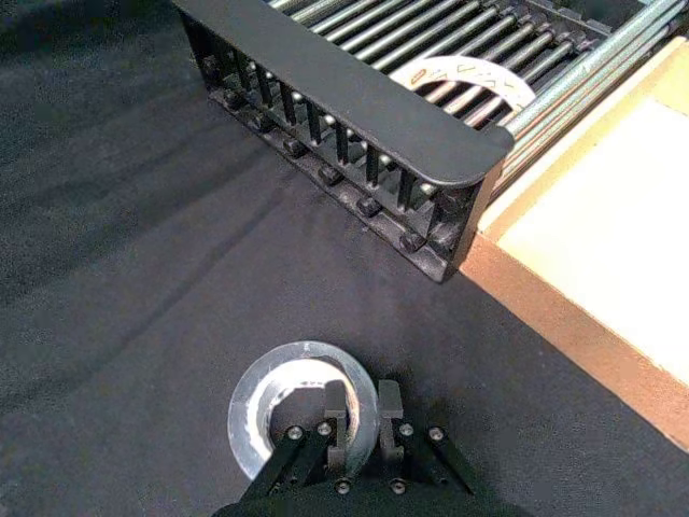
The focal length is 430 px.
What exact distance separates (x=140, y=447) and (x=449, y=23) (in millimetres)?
339

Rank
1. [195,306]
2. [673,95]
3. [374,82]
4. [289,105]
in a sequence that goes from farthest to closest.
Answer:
[673,95], [289,105], [195,306], [374,82]

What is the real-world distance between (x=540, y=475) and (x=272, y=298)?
0.14m

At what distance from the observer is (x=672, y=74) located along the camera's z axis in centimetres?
26.6

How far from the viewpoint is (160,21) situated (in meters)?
0.36

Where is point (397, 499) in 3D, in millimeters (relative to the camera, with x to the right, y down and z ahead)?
(14, 64, 115)

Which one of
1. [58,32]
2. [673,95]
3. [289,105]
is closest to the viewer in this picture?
[289,105]

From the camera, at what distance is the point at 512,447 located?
0.587 ft

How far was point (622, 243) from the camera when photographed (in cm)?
22.5

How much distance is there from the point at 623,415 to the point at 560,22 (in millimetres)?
275

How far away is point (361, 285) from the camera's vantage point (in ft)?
0.73

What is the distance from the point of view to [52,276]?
23.1cm

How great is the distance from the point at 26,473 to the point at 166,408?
0.06 metres

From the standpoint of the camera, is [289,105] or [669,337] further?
[289,105]

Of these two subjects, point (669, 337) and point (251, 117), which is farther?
point (251, 117)

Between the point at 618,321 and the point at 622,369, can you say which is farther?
the point at 618,321

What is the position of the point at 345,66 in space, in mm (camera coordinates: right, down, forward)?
(-1, -82, 175)

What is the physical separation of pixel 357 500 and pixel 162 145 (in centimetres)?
25.2

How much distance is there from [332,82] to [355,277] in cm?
9.7

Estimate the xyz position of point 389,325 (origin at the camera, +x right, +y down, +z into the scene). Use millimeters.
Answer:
(21, 30, 209)

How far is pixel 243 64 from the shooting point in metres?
0.27

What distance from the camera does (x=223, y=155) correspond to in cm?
27.3

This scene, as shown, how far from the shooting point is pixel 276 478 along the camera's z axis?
138 millimetres
